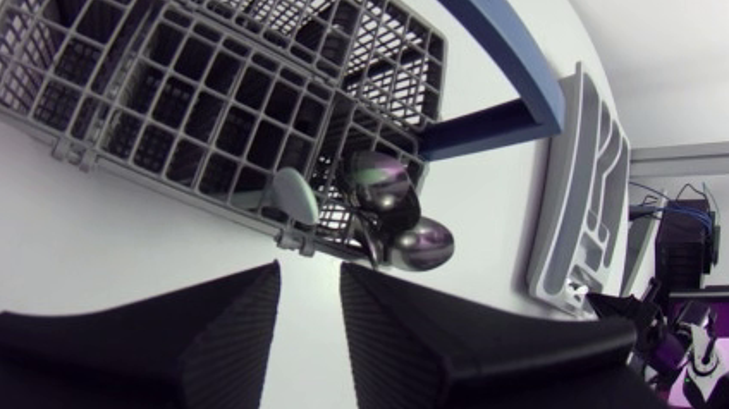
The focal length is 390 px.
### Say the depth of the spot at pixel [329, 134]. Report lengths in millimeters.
It's roughly 189 mm from the lens.

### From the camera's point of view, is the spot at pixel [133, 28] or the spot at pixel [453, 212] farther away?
It would be the spot at pixel [453, 212].

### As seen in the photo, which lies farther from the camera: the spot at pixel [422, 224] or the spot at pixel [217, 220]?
The spot at pixel [217, 220] lies farther out.

